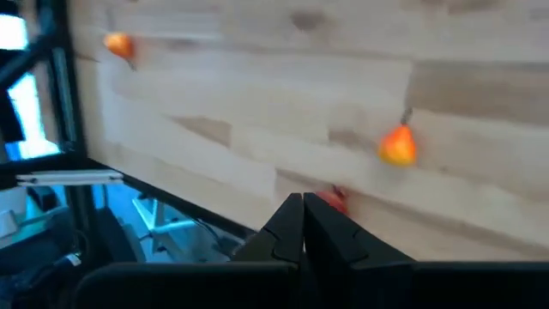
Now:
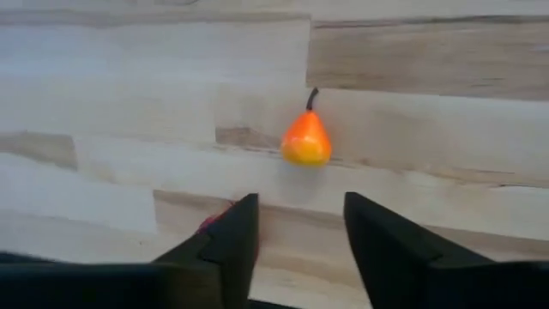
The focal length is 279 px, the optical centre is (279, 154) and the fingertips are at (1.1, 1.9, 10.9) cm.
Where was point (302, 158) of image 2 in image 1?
[393, 159]
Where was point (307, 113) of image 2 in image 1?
[401, 127]
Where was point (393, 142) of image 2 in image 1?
[470, 157]
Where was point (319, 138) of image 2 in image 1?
[409, 146]
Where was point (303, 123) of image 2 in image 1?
[397, 133]
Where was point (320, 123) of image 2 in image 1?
[410, 135]
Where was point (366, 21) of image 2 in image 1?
[460, 64]
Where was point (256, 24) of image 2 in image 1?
[370, 61]
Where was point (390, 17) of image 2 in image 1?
[481, 61]
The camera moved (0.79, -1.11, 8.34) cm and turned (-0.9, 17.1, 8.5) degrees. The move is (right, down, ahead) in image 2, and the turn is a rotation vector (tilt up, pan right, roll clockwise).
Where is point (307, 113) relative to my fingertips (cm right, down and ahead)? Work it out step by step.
Same point in image 1: (401, 127)
Lens distortion: small
Corrected for the turn = (401, 127) rotated by (0.9, -17.1, -8.5) degrees = (306, 114)
Disparity in x = 306 - 307 = -1 px, too small to triangulate
Estimated depth ≈ 17.6 cm
Right of the camera = (x - centre x) * depth / focal length = (307 - 279) * 17.6 / 279 = 1.8 cm
Down from the camera = (y - centre y) * depth / focal length = (113 - 154) * 17.6 / 279 = -2.6 cm
Offset = (right, down, depth) - fingertips = (1.8, -2.6, 17.6) - (1.1, 1.9, 10.9) = (0.7, -4.5, 6.7) cm
Would closing now pinch that exact spot? no
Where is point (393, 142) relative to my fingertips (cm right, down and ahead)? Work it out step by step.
Same point in image 1: (470, 157)
Lens distortion: small
Corrected for the turn = (470, 157) rotated by (0.9, -17.1, -8.5) degrees = (365, 134)
Disparity in x = 365 - 393 = -28 px
Pixels from centre = 365 - 279 = 86 px
Depth = (focal length * move right - pixels from centre * move ahead) / disparity = (279 * 0.79 - 86 * 8.34) / (-28) = (220.41 - 717.24) / (-28) = -496.83 / (-28) = 17.7 cm
Right of the camera = (x - centre x) * depth / focal length = (393 - 279) * 17.7 / 279 = 7.2 cm
Down from the camera = (y - centre y) * depth / focal length = (142 - 154) * 17.7 / 279 = -0.8 cm
Offset = (right, down, depth) - fingertips = (7.2, -0.8, 17.7) - (1.1, 1.9, 10.9) = (6.1, -2.7, 6.8) cm
Would closing now pinch that exact spot? no
